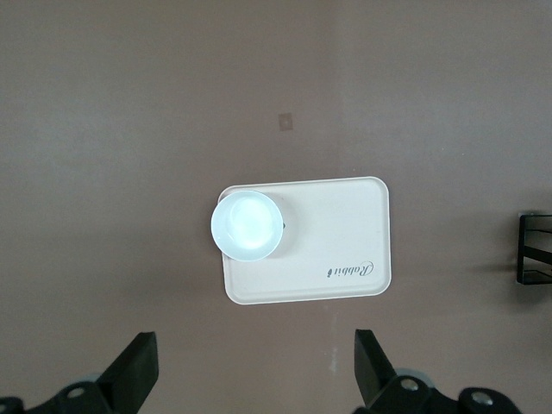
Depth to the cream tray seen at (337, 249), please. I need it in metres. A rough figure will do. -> 0.61
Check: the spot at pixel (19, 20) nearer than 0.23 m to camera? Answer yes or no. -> no
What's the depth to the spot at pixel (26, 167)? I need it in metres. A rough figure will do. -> 0.59
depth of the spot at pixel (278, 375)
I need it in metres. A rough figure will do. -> 0.64
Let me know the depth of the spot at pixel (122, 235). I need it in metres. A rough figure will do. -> 0.61
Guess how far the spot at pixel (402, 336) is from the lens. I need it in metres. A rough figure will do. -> 0.63
